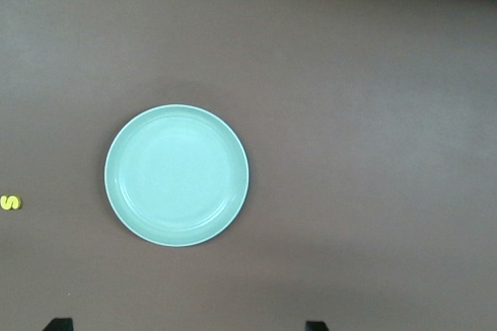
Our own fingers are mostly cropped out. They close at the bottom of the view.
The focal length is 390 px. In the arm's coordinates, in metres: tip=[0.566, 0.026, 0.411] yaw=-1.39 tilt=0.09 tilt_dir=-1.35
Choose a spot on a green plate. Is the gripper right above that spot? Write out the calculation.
Green plate: pixel (176, 162)
Spot straight below the gripper: (182, 196)
Error right in the picture ~ -0.007 m
Error up in the picture ~ 0.050 m
Picture right, in the arm's axes = (cos(yaw), sin(yaw)) = (cos(-1.39), sin(-1.39)) = (0.180, -0.984)
Picture up, in the arm's axes = (-sin(yaw), cos(yaw)) = (0.984, 0.180)
Move = error right * picture right + error up * picture up = -0.007 * (0.180, -0.984) + 0.050 * (0.984, 0.180) = (0.048, 0.016) m
Goal = tip + move = (0.566, 0.026) + (0.048, 0.016) = (0.614, 0.042) m
Distance to move = sqrt(0.048**2 + 0.016**2) = 0.051 m
Lined up (within 0.02 m)? 0.051 >= 0.02, so no
